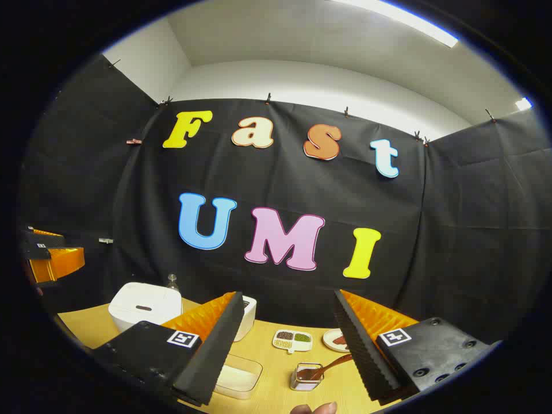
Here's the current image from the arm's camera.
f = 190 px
1. What is the depth value of point <371, 108>?
1. 52.5 cm 2. 25.9 cm 3. 12.7 cm 4. 106.4 cm
4. 106.4 cm
2. Find the depth of point <380, 152>.
1. 90.2 cm 2. 182.7 cm
1. 90.2 cm
3. How much distance separates the camera from point <243, 288>?
1. 85.0 cm 2. 39.2 cm
1. 85.0 cm
4. How far do you reckon point <237, 105> is from point <243, 288>?
1. 187.8 cm 2. 456.2 cm 3. 292.7 cm 4. 120.5 cm
4. 120.5 cm
5. How far is point <334, 326> from me, looking through this camera?
1. 175.1 cm 2. 77.1 cm 3. 116.2 cm
2. 77.1 cm
